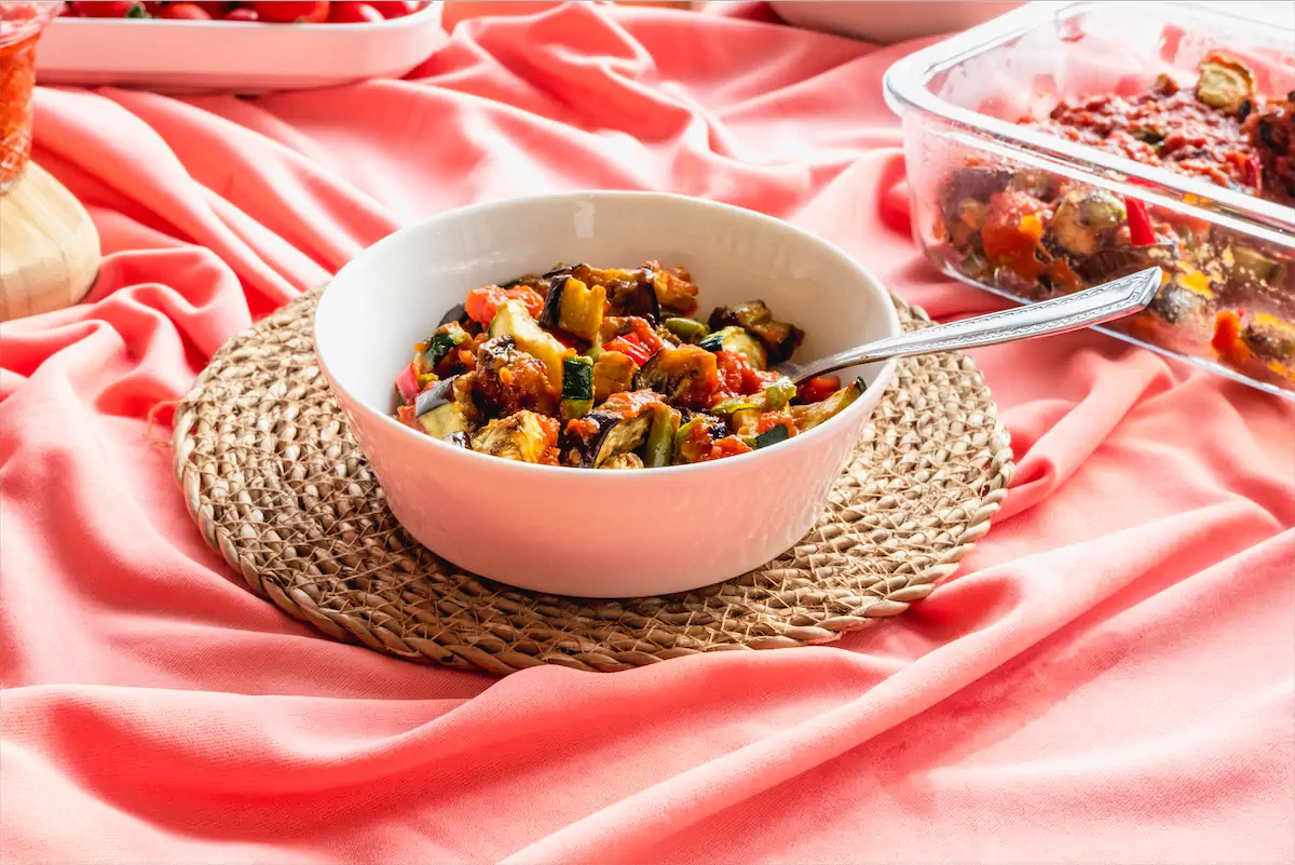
**So how long's the woven rattan placemat at (465, 620) (millimeters)?**
246

**Hey, how wide's the white ceramic bowl at (600, 502) (millimeters)?**
164

**Range to the woven rattan placemat at (465, 620) (millimeters)?**
573

